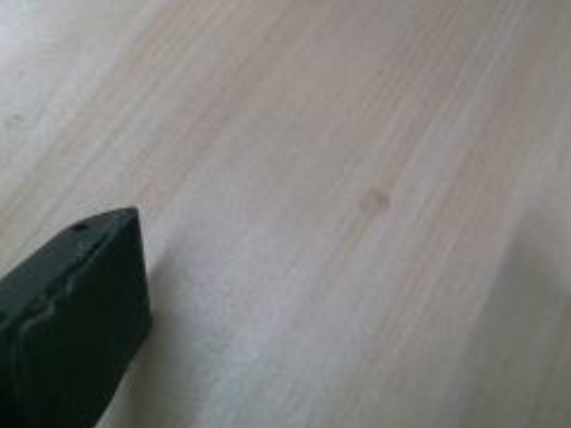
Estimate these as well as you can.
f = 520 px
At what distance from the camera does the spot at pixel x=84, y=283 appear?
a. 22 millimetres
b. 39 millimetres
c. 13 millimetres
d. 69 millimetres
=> d. 69 millimetres
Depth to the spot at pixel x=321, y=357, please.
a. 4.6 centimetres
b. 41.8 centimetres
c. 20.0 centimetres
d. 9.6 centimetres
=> d. 9.6 centimetres
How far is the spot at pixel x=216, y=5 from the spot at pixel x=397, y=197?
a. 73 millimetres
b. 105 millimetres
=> a. 73 millimetres
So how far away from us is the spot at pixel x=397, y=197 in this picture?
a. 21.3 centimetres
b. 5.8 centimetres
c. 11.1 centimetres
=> c. 11.1 centimetres
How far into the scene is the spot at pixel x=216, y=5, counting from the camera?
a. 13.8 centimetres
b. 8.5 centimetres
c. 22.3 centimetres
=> a. 13.8 centimetres
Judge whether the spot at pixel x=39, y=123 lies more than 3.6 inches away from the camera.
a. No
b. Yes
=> b. Yes
